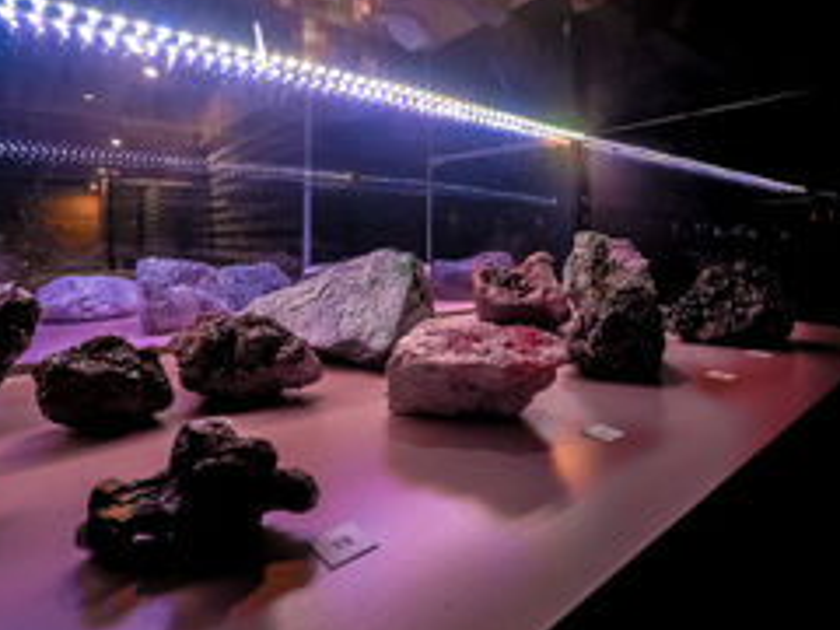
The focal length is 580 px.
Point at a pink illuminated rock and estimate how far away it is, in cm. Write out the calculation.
Position in the image: (470, 369)
Opposite edges: (390, 376), (565, 358)
Apparent size = √((565 − 390)² + (376 − 358)²) = 176 px
True size ≈ 10.1 cm
Depth = focal length × true size / apparent size = 580 × 10.1 / 176 = 33.3 cm
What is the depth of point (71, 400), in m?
0.308
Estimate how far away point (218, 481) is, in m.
0.209
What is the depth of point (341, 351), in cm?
45.7
